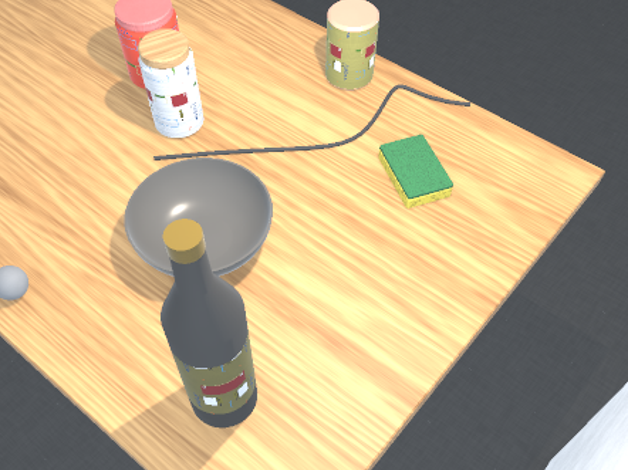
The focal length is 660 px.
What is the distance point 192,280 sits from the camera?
20.51 inches

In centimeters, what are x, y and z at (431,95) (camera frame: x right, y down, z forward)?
(17.5, -20.7, 103.1)

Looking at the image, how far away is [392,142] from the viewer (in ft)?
3.10

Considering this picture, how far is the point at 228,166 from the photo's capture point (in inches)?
34.68

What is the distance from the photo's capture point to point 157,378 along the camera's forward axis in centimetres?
74.9

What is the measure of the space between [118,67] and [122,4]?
125mm

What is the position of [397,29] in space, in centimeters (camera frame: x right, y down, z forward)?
(30.3, -75.2, 254.5)

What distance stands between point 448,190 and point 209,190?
31.9cm

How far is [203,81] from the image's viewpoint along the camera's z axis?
105.7 cm

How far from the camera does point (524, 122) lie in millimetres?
2254

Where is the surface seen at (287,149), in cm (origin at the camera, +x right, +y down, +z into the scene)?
(-3.8, -12.0, 96.3)

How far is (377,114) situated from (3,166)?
1.786 ft

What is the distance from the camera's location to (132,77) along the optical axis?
1.03 m

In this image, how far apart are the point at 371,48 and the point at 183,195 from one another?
0.35 m

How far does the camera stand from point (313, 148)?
38.02 inches

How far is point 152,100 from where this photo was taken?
930 millimetres
